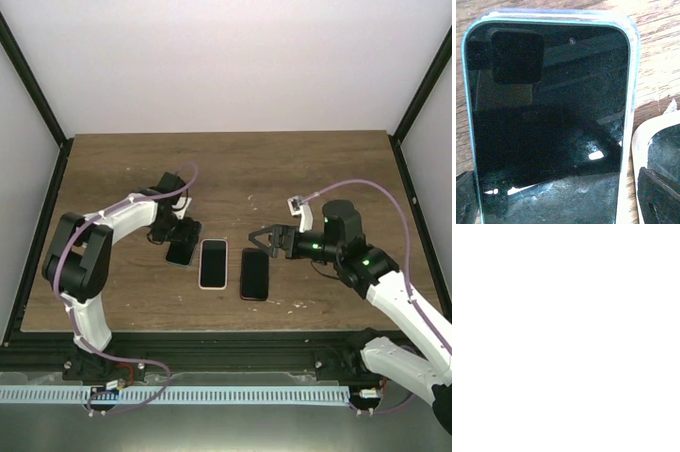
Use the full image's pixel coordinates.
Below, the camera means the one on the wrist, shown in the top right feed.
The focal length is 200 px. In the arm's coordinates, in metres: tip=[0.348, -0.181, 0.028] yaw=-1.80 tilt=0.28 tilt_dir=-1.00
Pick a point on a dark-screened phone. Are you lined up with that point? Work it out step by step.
Dark-screened phone: pixel (545, 117)
Spot straight below the gripper: (558, 181)
Gap right in the picture ≈ -0.006 m
Gap up in the picture ≈ 0.033 m
Picture right, in the arm's axes = (cos(yaw), sin(yaw)) = (cos(-1.80), sin(-1.80)) = (-0.227, -0.974)
Picture up, in the arm's axes = (-sin(yaw), cos(yaw)) = (0.974, -0.227)
Move = gap right × picture right + gap up × picture up = -0.006 × (-0.227, -0.974) + 0.033 × (0.974, -0.227) = (0.034, -0.002) m
New position = tip + move = (0.348, -0.181) + (0.034, -0.002) = (0.382, -0.183) m
Length of the move = √(0.034² + (-0.002)²) = 0.034 m
Lined up (within 0.02 m)? 0.034 ≥ 0.02, so no
